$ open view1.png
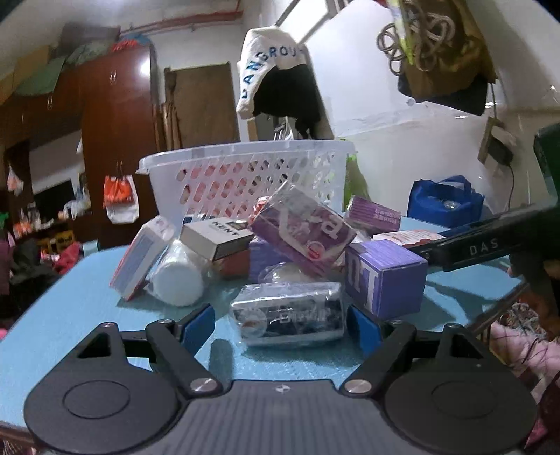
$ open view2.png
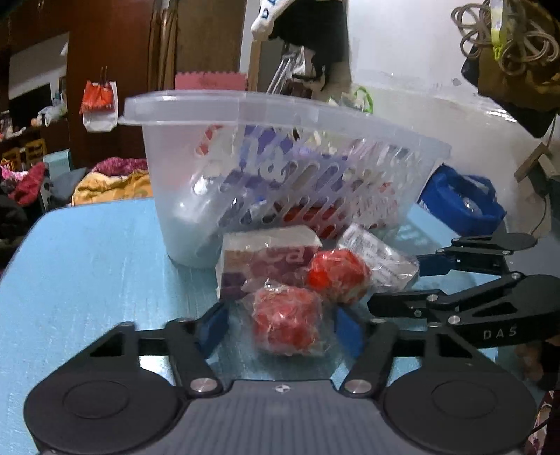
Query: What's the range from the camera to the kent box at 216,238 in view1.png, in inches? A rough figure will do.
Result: Around 8 in.
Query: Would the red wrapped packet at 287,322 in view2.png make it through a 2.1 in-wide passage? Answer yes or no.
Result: yes
